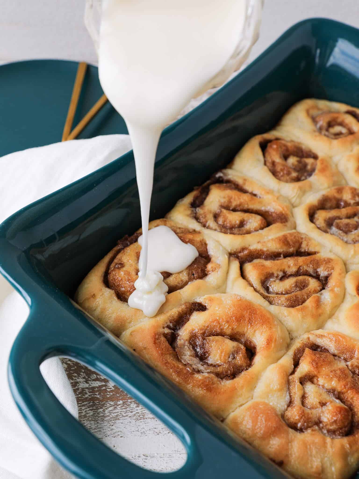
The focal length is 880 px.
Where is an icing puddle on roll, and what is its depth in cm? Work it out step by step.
Pixel: (157, 262)
Endpoints: (141, 309), (174, 233)
Span in the image = √((174 − 141)² + (309 − 233)²) = 83 px
Physical span ≈ 4.3 cm
Distance from the camera = focal length × physical span ÷ span in the image = 880 × 4.3 ÷ 83 = 45.6 cm
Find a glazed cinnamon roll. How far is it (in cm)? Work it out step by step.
Pixel: (211, 348)
Endpoints: (122, 340), (284, 351)
Span in the image = √((284 − 122)² + (351 − 340)²) = 162 px
Physical span ≈ 7.7 cm
Distance from the camera = focal length × physical span ÷ span in the image = 880 × 7.7 ÷ 162 = 41.8 cm
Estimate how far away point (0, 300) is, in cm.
49.9
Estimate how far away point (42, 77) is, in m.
0.658
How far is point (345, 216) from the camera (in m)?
0.497
